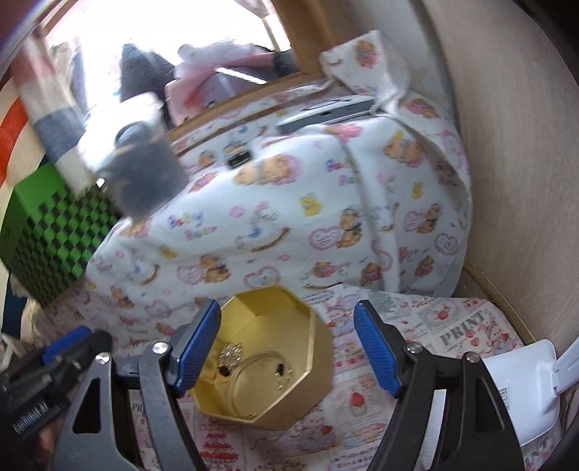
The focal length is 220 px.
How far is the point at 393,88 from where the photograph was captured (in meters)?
0.141

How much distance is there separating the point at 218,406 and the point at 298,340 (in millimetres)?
94

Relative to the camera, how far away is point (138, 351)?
236 mm

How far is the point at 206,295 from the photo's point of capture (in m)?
0.215

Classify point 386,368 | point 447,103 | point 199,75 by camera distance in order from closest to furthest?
point 386,368, point 447,103, point 199,75

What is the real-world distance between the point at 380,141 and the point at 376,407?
19.6 cm

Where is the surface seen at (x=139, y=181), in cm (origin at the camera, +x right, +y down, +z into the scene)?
(-13.0, -5.5, 15.6)

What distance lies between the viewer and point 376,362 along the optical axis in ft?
0.251

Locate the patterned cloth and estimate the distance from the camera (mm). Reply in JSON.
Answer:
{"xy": [452, 348], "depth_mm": 133}

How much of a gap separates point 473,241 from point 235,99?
0.332 metres

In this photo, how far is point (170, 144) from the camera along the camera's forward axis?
0.176 m

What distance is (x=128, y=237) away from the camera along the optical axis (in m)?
0.164

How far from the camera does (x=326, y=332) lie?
160mm

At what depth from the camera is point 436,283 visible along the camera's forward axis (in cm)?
24.5

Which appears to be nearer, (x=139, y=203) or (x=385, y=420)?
(x=385, y=420)

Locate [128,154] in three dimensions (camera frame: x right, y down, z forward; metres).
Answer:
(-0.133, -0.075, 0.139)

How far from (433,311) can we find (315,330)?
125 mm

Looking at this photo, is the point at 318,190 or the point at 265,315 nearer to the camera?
the point at 318,190
